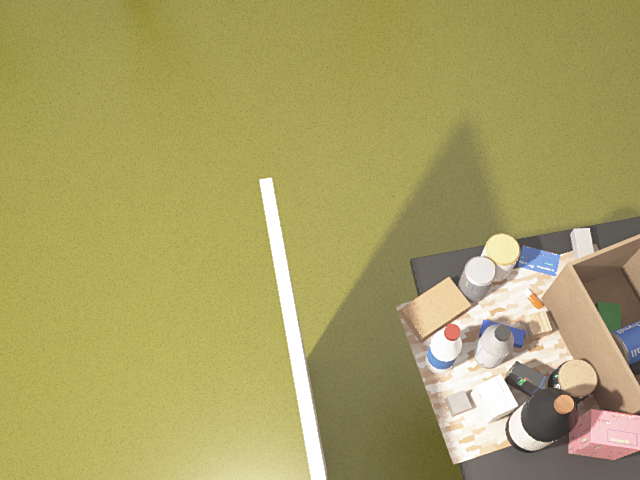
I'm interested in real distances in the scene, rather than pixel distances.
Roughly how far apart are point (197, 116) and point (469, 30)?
1107 mm

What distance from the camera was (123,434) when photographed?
99.31 inches

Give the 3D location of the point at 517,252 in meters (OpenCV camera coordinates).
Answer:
(0.418, 0.026, 1.668)

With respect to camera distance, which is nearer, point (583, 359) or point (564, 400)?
point (564, 400)

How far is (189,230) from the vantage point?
9.135 ft

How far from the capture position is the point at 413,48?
9.993 feet

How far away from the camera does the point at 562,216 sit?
2.76 metres

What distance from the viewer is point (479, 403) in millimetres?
1617

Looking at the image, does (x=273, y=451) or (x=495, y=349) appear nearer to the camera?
(x=495, y=349)

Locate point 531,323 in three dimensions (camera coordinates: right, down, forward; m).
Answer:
(0.450, 0.178, 1.676)

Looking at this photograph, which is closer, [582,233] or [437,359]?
[437,359]

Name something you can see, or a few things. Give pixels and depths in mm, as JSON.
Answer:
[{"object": "block", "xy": [536, 325], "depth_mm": 1674}]

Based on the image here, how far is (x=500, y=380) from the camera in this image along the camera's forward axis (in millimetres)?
1582

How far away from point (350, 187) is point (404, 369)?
68.4 cm

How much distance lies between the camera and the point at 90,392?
2.58 meters

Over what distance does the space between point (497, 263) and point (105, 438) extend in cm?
148.4

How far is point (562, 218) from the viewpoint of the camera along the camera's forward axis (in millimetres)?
2759

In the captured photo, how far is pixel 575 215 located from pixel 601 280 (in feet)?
3.48
